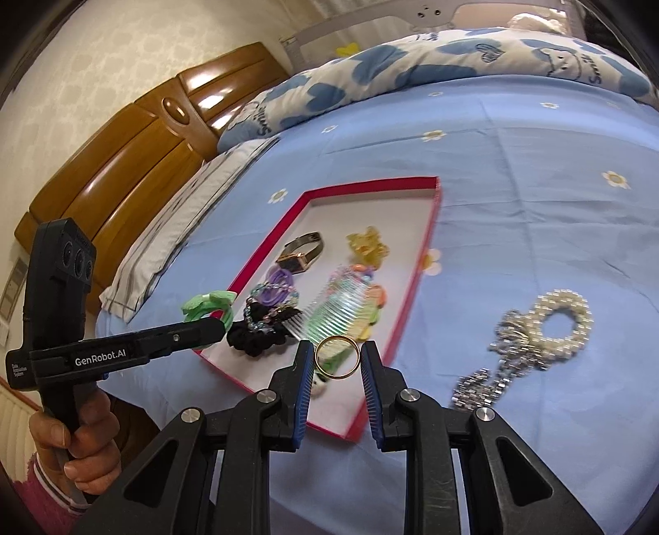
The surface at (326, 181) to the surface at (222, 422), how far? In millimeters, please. It's about 427 millimeters.
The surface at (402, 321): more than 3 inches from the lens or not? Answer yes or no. yes
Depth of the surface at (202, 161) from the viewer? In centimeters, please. That's 96.5 centimeters.
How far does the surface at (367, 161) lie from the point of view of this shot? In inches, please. The surface at (367, 161) sits about 16.5 inches away.
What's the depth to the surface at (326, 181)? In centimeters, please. Looks like 43.0 centimeters.
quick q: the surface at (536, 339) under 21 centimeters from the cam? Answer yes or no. yes
